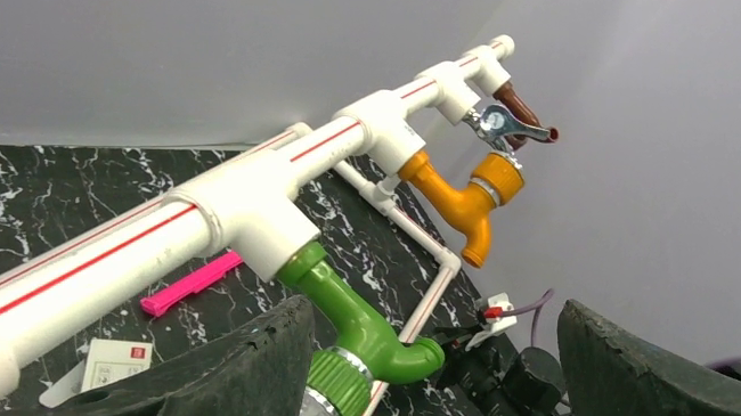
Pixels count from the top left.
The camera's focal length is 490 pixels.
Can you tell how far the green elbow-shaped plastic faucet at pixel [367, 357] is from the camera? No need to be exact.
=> About 0.24 m from the camera.
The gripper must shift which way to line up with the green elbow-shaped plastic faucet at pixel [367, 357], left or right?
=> Confirmed: left.
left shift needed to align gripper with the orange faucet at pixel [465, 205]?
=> no
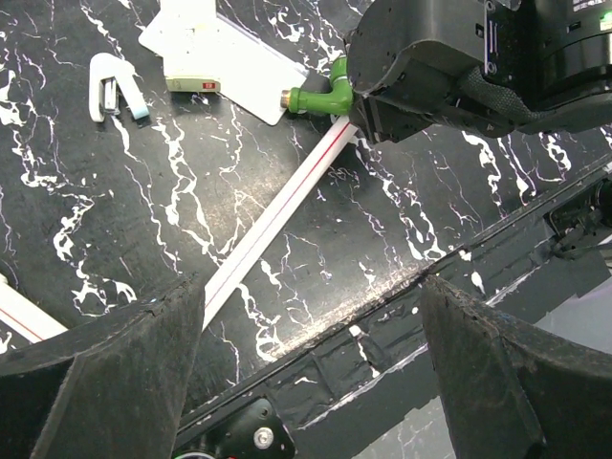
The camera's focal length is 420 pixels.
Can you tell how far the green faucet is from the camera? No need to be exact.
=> About 0.45 m from the camera.
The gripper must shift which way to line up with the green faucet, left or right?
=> Confirmed: left.
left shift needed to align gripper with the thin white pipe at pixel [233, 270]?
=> yes
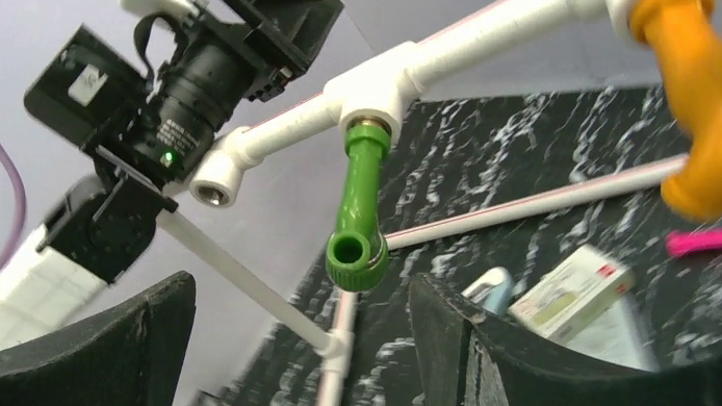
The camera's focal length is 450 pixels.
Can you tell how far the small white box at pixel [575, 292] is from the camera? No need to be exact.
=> About 0.47 m from the camera.
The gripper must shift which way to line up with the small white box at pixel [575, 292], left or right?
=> Confirmed: right.
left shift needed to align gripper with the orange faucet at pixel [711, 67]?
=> no
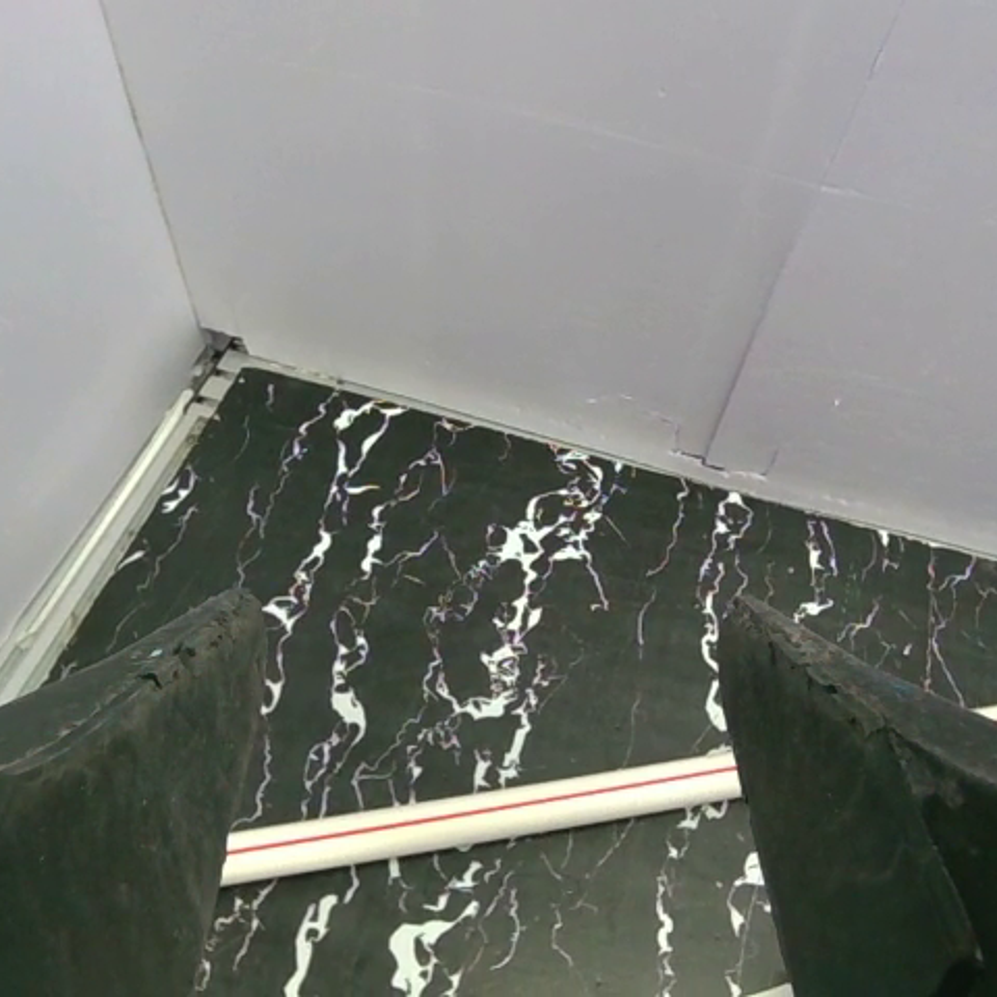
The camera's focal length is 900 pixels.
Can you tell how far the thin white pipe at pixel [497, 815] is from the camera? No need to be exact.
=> About 0.48 m from the camera.
